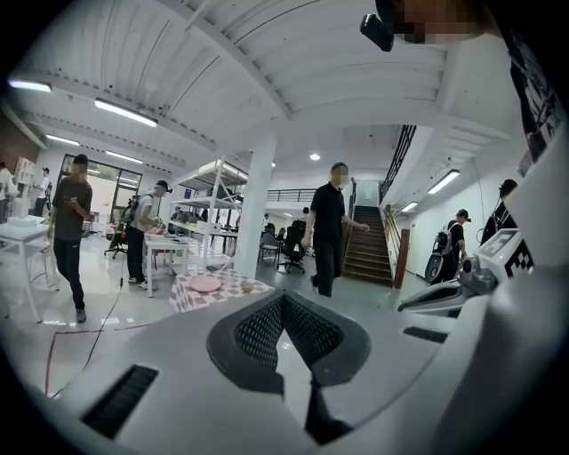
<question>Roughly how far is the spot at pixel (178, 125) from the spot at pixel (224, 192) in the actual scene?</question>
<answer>approximately 6.2 ft</answer>
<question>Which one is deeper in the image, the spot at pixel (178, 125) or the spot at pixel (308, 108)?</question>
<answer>the spot at pixel (178, 125)</answer>
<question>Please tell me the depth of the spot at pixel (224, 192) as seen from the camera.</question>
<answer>approximately 5.9 ft</answer>
